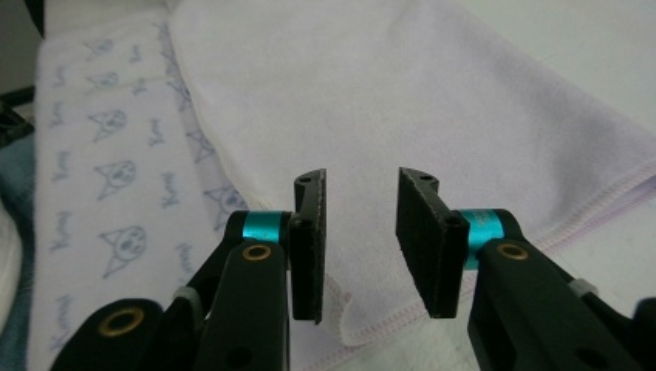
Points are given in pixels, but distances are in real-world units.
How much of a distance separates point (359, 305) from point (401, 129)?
116 millimetres

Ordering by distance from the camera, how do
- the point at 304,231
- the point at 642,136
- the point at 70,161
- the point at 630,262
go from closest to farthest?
the point at 304,231 → the point at 630,262 → the point at 642,136 → the point at 70,161

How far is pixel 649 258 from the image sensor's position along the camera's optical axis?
0.164 m

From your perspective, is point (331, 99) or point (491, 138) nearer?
point (491, 138)

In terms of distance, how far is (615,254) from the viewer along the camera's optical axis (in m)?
0.166

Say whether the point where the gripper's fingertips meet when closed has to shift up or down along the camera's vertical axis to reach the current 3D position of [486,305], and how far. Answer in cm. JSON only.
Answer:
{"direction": "down", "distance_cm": 1.8}

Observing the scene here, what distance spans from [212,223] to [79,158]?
0.114 meters

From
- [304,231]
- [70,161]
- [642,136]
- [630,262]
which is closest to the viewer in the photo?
[304,231]

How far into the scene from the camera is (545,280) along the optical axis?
0.061 m

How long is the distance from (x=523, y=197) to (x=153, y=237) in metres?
0.207

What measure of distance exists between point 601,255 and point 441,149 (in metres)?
0.097

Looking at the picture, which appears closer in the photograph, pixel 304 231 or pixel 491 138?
pixel 304 231

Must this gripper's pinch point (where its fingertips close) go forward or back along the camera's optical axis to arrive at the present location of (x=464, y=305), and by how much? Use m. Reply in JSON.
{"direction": "forward", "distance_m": 0.040}

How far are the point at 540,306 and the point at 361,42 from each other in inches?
10.18

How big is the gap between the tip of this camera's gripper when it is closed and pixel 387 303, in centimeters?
7.0

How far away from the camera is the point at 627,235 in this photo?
0.171 metres

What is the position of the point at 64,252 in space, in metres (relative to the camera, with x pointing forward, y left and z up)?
(0.183, 0.145, -0.037)

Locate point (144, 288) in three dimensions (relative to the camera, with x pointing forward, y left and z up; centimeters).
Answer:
(16.9, 9.3, -5.2)

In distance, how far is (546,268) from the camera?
0.064 metres

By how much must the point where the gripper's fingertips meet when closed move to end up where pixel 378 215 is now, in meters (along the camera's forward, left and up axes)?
(0.073, -0.019, -0.010)

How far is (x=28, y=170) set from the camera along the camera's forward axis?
0.334 meters

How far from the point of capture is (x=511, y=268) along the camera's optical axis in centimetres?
6.4

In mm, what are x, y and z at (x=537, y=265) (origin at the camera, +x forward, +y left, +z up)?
(65, -41, -16)

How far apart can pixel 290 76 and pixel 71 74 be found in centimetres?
18.5

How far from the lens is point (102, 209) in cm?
19.9

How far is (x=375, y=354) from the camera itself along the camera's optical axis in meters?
0.146
